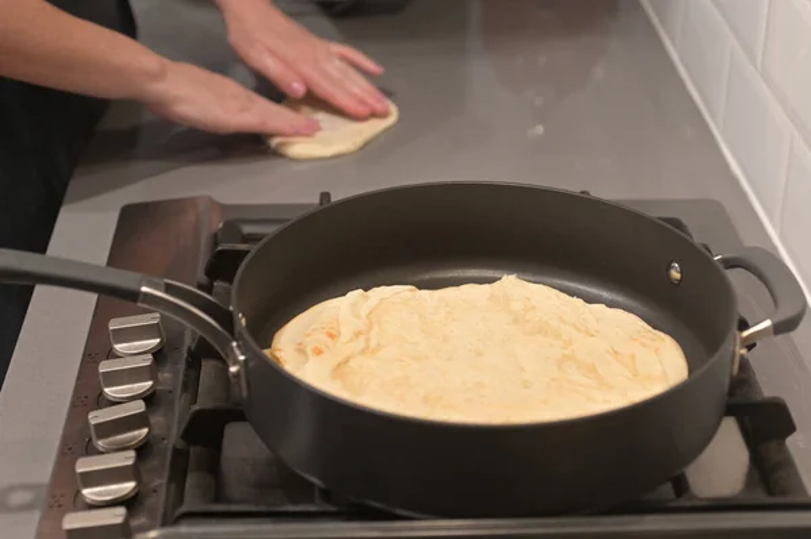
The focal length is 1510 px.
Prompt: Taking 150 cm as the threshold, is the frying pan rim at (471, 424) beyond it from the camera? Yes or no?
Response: No.

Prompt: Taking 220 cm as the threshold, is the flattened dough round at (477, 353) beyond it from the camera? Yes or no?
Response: No.

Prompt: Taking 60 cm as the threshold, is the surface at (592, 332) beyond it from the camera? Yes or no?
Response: Yes.

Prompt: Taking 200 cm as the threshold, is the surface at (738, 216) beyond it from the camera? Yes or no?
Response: No.

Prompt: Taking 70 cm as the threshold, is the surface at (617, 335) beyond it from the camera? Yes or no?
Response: Yes.

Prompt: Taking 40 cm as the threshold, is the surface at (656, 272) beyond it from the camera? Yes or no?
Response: Yes.

